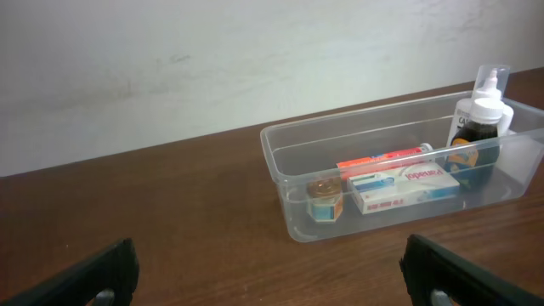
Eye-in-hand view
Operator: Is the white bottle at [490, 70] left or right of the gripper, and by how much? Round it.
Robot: Right by 0.27 meters.
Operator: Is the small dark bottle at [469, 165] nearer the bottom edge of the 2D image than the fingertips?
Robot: No.
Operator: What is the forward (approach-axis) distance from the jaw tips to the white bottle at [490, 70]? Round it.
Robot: About 0.28 meters.
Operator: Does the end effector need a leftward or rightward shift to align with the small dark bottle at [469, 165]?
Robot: Right.
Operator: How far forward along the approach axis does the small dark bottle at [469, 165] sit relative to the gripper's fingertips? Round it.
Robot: About 0.19 meters.
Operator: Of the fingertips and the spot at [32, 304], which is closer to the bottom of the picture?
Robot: The spot at [32, 304].
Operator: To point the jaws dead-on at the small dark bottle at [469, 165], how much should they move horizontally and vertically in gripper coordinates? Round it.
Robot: Right by 0.22 meters, down by 0.07 meters.
